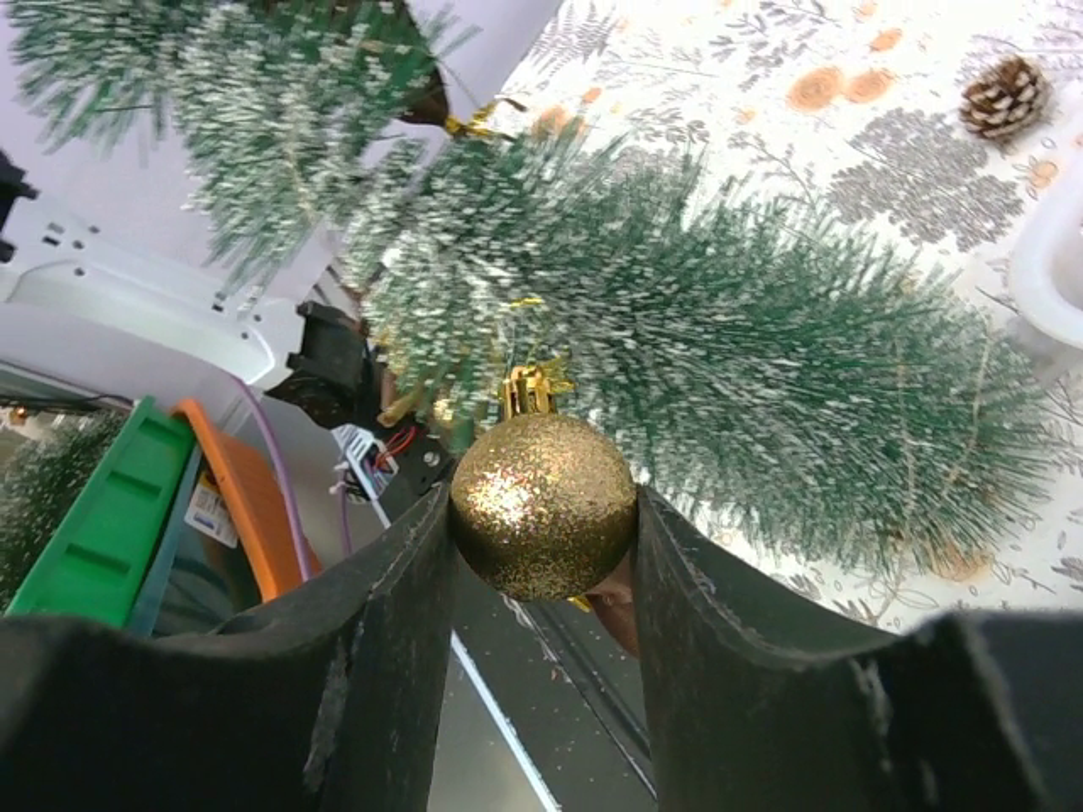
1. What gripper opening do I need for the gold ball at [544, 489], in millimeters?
35 mm
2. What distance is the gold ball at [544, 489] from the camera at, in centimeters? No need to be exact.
12 cm
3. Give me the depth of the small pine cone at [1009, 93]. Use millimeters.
373 mm
